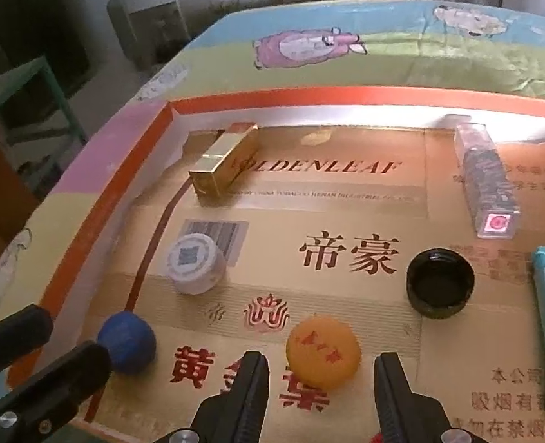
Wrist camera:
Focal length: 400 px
Between the yellow cap seen at (323,349) and the blue cap seen at (127,333), which is nearer the lens?
Answer: The yellow cap.
Which object, the black cap seen at (441,284) or the gold box seen at (222,167), has more distance to the camera?
Answer: The gold box.
Straight-line distance, the black cap seen at (441,284) to the gold box seen at (222,167) (cm)? No need to be exact.
Answer: 14 centimeters.
